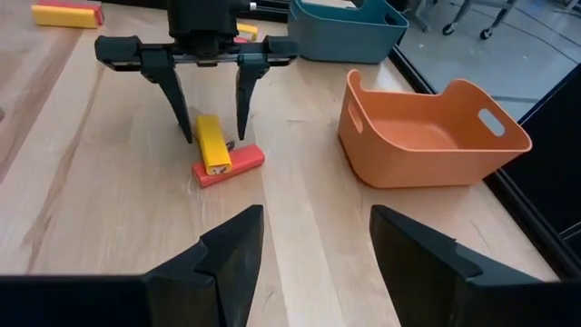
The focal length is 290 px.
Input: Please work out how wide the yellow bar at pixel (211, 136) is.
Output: Around 2.5cm across.
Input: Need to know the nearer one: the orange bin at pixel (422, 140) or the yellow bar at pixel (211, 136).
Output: The yellow bar.
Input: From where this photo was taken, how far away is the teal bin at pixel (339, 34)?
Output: About 47.9cm.
